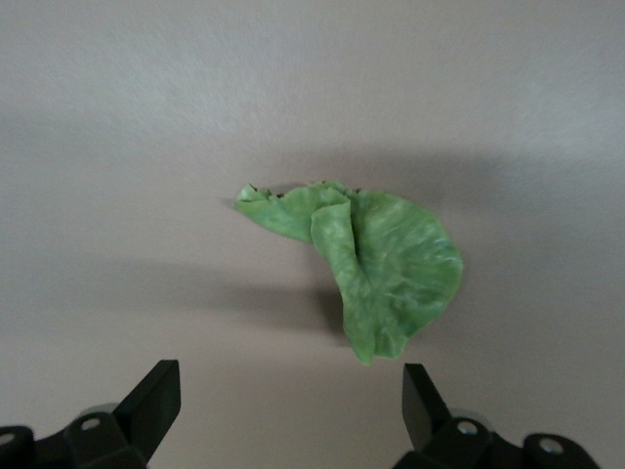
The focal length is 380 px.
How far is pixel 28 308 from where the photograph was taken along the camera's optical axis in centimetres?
25.4

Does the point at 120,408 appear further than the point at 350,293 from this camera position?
No

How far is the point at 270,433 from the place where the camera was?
28.0 cm

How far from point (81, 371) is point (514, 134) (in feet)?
1.07

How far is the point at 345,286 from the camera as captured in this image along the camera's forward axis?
224 mm

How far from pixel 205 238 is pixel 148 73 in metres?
0.10

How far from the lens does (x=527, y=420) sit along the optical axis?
0.901 ft

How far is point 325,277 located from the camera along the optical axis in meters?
0.25

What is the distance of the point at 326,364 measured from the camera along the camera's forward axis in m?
0.26

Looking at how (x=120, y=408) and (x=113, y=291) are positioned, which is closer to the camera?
(x=120, y=408)

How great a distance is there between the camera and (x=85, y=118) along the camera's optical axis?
0.22m

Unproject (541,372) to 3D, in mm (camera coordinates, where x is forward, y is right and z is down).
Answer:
(264, 159, 94)

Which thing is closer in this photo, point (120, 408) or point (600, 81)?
point (120, 408)

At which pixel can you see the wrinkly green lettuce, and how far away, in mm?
(376, 265), 236 mm

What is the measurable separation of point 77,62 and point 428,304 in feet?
0.84

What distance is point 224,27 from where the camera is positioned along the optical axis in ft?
0.68

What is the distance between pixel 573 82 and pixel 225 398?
0.30 meters

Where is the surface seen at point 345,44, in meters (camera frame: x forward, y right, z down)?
(0.209, 0.016, -0.108)
